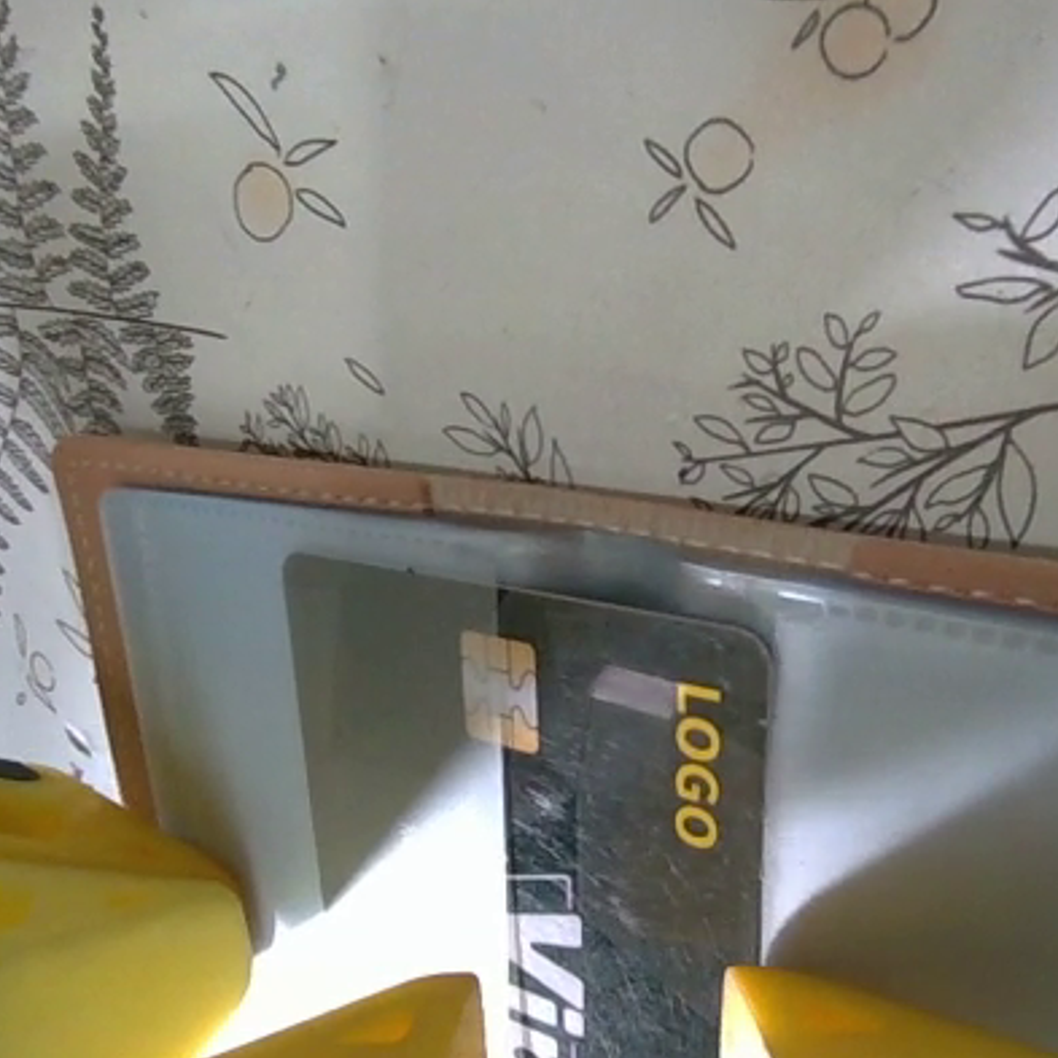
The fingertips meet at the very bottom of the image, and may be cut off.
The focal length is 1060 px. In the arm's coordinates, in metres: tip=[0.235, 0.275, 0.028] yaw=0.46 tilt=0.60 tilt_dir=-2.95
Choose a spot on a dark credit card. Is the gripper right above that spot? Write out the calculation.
Dark credit card: at (628, 717)
Going straight down, the gripper lands at: (672, 952)
Gap right in the image ~ -0.005 m
Gap up in the image ~ 0.024 m
Image right, in the arm's axes = (cos(yaw), sin(yaw)) = (cos(0.46), sin(0.46)) = (0.896, 0.444)
Image up, in the arm's axes = (-sin(yaw), cos(yaw)) = (-0.444, 0.896)
Move = gap right * image right + gap up * image up = -0.005 * (0.896, 0.444) + 0.024 * (-0.444, 0.896) = (-0.015, 0.019) m
New position = tip + move = (0.235, 0.275) + (-0.015, 0.019) = (0.220, 0.294) m
Length of the move = sqrt((-0.015)**2 + 0.019**2) = 0.024 m
Lined up (within 0.02 m)? 0.024 >= 0.02, so no
